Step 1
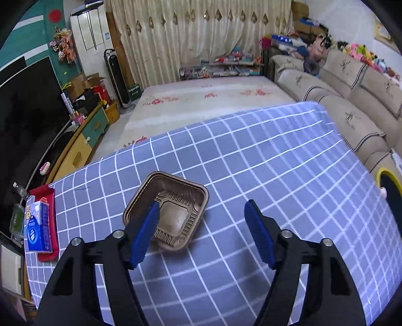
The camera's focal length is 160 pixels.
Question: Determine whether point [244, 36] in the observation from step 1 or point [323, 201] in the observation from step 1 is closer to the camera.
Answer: point [323, 201] in the observation from step 1

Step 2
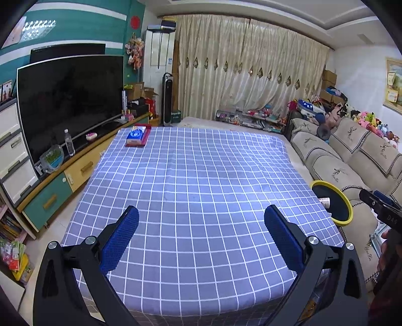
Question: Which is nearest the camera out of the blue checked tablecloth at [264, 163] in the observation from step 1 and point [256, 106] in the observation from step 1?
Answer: blue checked tablecloth at [264, 163] in the observation from step 1

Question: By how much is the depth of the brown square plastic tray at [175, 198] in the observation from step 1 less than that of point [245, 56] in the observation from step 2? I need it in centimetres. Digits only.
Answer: 203.4

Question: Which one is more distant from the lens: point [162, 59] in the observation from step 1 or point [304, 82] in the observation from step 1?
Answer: point [162, 59] in the observation from step 1

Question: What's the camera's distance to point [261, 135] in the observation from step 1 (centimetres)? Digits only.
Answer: 20.2

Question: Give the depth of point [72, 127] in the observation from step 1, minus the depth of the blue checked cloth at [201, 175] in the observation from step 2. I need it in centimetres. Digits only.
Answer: 73.9

